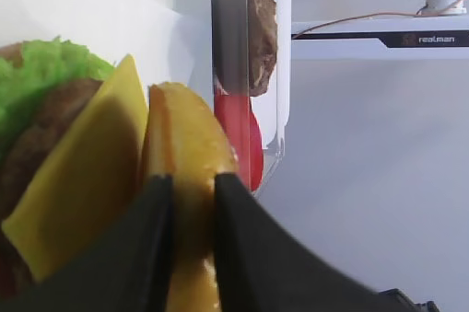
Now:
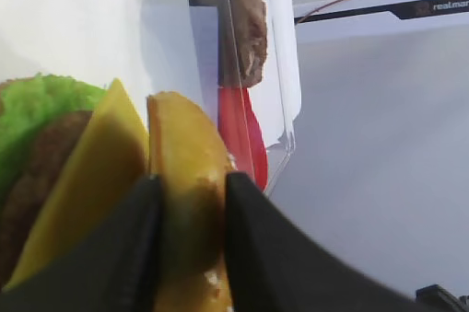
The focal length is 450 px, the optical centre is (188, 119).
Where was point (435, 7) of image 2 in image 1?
[420, 40]
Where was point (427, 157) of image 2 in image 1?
[399, 181]
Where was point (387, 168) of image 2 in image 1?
[360, 188]
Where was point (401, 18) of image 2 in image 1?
[388, 46]
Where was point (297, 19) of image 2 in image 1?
[293, 36]
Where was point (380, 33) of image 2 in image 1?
[367, 58]
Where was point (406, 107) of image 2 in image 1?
[384, 130]
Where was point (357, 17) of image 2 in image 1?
[347, 41]
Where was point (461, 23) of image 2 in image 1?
[443, 57]
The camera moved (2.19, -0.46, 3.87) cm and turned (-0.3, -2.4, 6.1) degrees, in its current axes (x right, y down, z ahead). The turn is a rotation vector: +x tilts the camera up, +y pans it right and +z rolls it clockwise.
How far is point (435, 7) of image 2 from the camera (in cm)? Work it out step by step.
In image 1: (420, 40)
Lens distortion: small
Without the rotation = (420, 40) rotated by (0.3, 2.4, -6.1) degrees = (434, 10)
Disparity in y = 10 − 7 = 3 px, too small to triangulate
Depth by eye ≈ 105.1 cm
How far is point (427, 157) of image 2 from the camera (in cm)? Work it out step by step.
In image 1: (399, 181)
Lens distortion: small
Without the rotation = (399, 181) rotated by (0.3, 2.4, -6.1) degrees = (428, 156)
Disparity in x = 428 − 427 = 1 px, too small to triangulate
Depth by eye ≈ 172.0 cm
